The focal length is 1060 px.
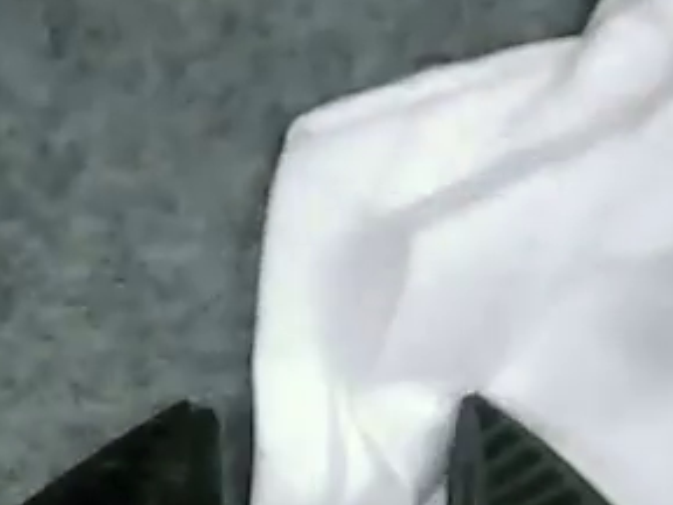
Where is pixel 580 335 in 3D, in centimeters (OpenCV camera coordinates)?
(2.6, 0.9, 11.6)

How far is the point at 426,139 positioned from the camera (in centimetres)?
10.7

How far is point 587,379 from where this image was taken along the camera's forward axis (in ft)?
0.386

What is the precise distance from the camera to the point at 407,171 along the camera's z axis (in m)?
0.108

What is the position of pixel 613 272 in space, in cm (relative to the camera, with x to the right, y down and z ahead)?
(2.9, 0.2, 11.3)

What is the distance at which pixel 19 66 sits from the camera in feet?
0.340

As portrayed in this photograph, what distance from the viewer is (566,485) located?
10.6 centimetres

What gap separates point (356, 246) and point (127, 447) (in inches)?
1.32

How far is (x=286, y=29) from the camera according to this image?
0.103 m

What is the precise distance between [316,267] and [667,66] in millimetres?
40

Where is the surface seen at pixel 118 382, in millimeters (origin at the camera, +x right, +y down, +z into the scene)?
(-25, 15, 119)

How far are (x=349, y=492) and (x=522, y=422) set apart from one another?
0.021 m

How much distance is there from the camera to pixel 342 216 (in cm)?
11.0

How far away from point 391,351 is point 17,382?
4.3 cm

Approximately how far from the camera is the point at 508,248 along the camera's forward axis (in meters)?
0.111

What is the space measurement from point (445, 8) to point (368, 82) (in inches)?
0.40

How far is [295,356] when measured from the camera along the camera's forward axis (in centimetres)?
11.6

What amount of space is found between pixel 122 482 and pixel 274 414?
1.9 centimetres
